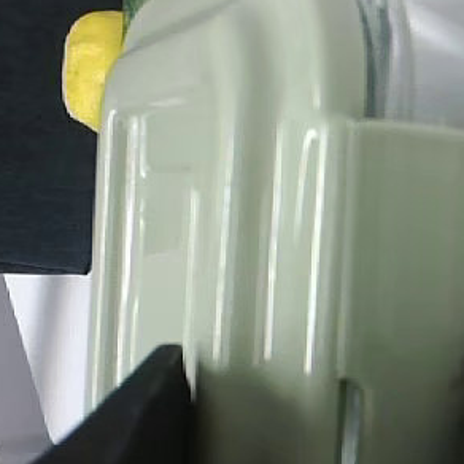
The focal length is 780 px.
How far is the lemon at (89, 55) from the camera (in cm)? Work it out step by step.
Actual size ≈ 4.0 cm
Edges: (73, 117), (102, 11)
Size in the image = sqrt((102 - 73)^2 + (117 - 11)^2) = 110 px
Distance = focal length * actual size / size in the image = 780 * 4.0 / 110 = 28.4 cm
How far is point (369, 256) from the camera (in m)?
0.10
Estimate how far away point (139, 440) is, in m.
0.09
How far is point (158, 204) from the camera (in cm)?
13.7
